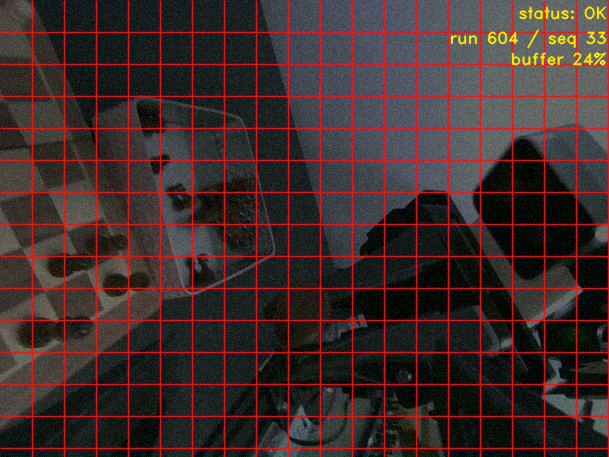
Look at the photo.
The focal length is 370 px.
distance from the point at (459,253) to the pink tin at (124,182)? Just about 266 mm.
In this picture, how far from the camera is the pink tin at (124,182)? Approximately 307 mm.
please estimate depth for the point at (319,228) Maybe 747 mm.
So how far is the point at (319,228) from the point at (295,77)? Approximately 308 mm.
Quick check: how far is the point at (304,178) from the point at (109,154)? Best guess: 450 mm.
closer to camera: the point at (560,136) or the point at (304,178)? The point at (560,136), it seems.
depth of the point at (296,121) It's about 776 mm away.
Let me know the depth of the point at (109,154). It's 309 mm away.
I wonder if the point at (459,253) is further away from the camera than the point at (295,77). No.
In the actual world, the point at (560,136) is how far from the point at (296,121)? They're about 690 mm apart.
